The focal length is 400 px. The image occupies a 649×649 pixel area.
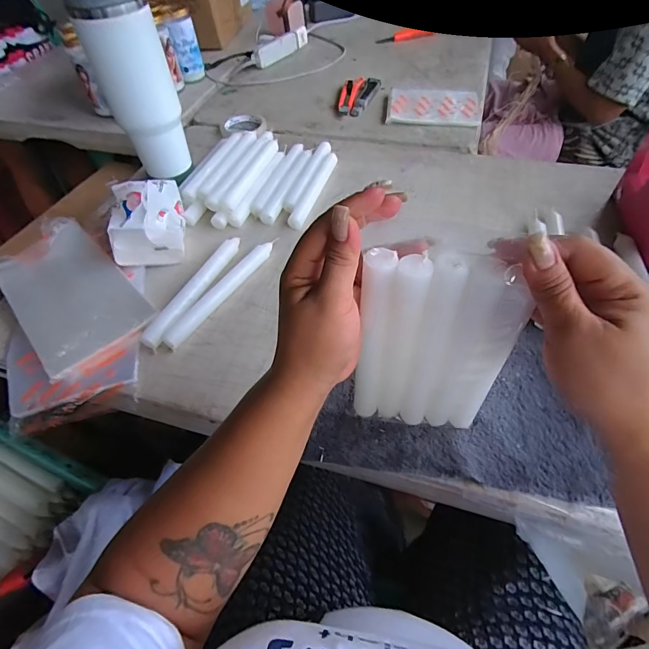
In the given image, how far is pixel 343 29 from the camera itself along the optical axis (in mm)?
1097

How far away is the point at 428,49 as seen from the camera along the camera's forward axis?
3.332 ft

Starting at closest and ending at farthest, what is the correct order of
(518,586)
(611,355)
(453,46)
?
1. (611,355)
2. (518,586)
3. (453,46)

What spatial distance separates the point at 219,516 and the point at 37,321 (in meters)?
0.371

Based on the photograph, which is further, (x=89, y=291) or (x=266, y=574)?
(x=89, y=291)

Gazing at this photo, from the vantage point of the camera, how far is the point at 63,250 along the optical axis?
56.3 cm

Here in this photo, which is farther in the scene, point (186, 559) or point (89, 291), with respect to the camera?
point (89, 291)

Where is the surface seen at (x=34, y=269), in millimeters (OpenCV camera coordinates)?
(-392, -74, 539)

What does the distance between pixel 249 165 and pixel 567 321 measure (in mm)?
587

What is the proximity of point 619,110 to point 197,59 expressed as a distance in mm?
1014

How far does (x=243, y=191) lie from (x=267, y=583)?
0.534m

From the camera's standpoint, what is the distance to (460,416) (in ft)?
1.207

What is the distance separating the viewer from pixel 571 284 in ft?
0.699

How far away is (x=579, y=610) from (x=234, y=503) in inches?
17.54

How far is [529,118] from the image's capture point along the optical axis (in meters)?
1.137

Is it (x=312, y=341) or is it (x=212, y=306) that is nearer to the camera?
(x=312, y=341)

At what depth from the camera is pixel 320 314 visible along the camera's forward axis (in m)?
0.232

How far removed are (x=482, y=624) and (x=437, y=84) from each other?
964mm

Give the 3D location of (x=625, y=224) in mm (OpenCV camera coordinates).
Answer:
(417, -138, 552)

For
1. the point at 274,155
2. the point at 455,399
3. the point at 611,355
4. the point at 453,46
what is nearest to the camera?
the point at 611,355

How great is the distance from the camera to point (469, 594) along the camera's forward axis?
430 millimetres

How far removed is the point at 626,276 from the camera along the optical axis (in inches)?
8.17

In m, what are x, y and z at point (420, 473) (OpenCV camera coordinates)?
(0.089, 0.137, 0.369)
